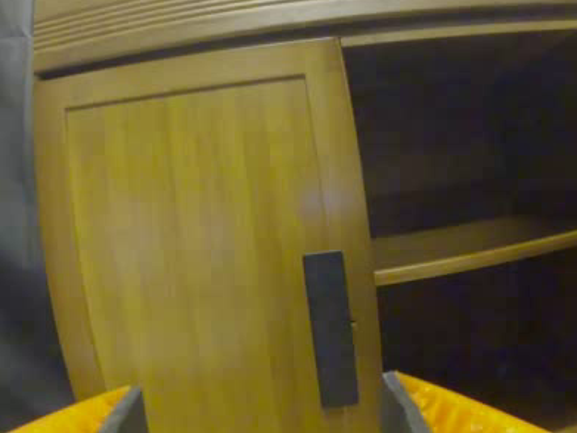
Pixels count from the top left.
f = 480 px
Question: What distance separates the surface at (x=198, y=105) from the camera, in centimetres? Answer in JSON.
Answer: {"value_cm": 33.4}

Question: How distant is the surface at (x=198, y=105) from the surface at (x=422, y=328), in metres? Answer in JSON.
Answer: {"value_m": 0.565}

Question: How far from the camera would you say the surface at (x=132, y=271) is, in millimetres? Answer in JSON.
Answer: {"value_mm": 341}

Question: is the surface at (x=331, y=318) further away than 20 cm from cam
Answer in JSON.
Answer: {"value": true}

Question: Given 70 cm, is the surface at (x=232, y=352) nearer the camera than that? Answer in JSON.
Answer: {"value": true}

